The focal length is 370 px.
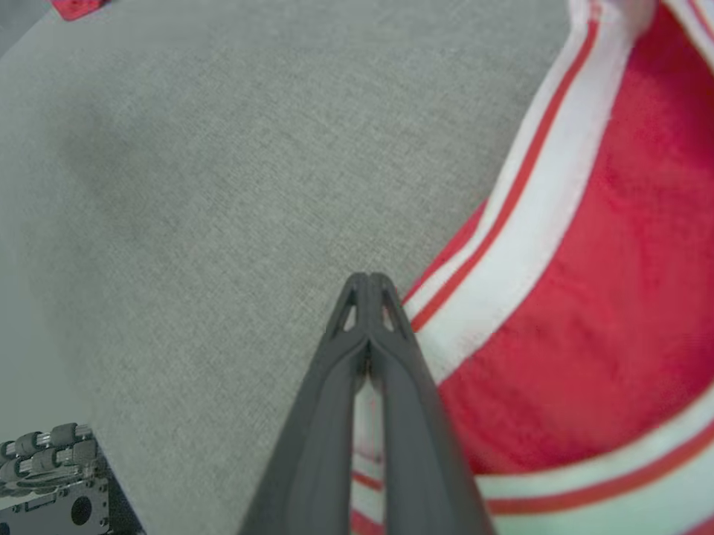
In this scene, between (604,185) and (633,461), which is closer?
(633,461)

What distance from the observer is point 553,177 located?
0.101m

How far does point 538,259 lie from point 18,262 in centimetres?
26.7

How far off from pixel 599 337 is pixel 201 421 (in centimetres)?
13.4

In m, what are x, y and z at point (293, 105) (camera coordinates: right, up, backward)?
(-0.030, 0.077, -0.171)

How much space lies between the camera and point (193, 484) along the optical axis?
0.131m

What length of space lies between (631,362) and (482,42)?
14.0cm

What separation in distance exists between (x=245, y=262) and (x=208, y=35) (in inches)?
6.22

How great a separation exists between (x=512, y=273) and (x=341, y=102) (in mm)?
111

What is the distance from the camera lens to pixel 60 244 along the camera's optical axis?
19.9 cm

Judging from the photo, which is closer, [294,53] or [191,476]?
[191,476]

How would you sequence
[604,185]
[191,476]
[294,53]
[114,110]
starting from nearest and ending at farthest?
[604,185] < [191,476] < [294,53] < [114,110]

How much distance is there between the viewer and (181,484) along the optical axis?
0.132 metres

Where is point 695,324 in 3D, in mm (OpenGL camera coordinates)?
(80, -14, -81)

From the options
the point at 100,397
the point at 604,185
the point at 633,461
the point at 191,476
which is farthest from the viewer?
the point at 100,397

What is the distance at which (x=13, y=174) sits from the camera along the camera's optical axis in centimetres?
23.9

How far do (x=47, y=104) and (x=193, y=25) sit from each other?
0.122 m

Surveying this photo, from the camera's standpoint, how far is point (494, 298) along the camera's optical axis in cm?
10.0

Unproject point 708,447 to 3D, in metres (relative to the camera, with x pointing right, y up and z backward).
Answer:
(0.070, -0.036, -0.067)

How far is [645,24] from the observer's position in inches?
3.43

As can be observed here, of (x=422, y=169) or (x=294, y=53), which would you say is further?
(x=294, y=53)

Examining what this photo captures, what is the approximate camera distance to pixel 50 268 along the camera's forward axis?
19.7 centimetres

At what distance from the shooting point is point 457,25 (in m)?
0.161
